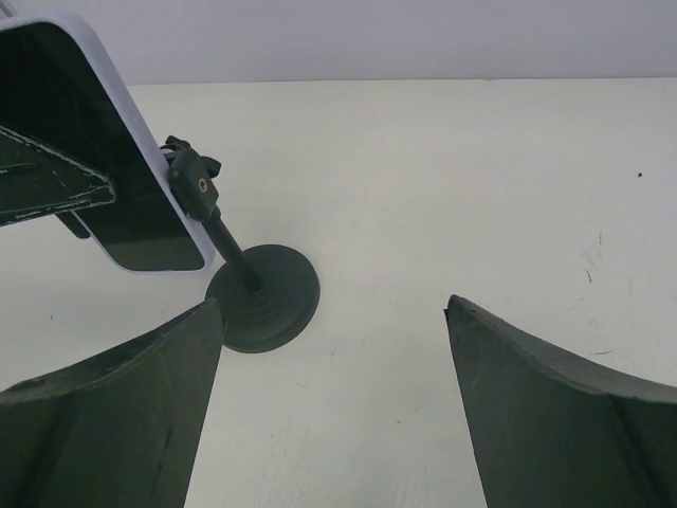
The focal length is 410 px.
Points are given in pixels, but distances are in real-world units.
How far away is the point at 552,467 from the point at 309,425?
262 millimetres

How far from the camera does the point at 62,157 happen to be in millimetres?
204

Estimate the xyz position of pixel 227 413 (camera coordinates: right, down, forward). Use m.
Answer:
(-0.091, 0.125, 0.335)

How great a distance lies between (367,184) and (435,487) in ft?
0.99

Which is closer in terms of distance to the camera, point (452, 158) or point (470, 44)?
point (452, 158)

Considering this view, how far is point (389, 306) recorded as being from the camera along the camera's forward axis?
363mm

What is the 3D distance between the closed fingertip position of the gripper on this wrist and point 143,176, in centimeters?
13.4

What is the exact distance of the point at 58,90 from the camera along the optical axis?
18.5 cm

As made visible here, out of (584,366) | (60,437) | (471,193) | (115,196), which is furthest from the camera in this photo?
(471,193)

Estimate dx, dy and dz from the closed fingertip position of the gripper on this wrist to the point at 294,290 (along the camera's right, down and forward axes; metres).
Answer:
(-0.040, 0.011, 0.226)

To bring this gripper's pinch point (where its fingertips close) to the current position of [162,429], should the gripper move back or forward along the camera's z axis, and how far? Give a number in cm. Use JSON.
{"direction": "back", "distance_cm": 5.1}

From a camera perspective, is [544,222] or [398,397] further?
[544,222]

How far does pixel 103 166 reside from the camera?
211 millimetres

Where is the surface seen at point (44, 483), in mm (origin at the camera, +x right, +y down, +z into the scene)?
(-45, 34, 63)

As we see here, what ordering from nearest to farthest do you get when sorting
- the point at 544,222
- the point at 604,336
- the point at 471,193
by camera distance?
1. the point at 604,336
2. the point at 544,222
3. the point at 471,193

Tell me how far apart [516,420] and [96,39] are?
8.48 inches

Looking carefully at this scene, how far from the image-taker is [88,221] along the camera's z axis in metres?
0.24

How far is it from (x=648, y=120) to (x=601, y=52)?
0.10 metres

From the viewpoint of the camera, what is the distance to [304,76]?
612 mm

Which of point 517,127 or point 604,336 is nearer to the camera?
point 604,336

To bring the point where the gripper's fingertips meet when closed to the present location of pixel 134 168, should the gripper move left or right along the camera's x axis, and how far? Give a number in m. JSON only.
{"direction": "left", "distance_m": 0.104}

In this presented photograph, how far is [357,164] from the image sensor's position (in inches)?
18.95

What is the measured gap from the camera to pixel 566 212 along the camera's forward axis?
0.38 m

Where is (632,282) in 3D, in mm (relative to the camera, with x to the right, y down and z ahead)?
(237, 18, 332)

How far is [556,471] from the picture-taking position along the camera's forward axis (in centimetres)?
7.6

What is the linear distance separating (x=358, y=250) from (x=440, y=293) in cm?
9.3

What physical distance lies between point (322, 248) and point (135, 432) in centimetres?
33.7
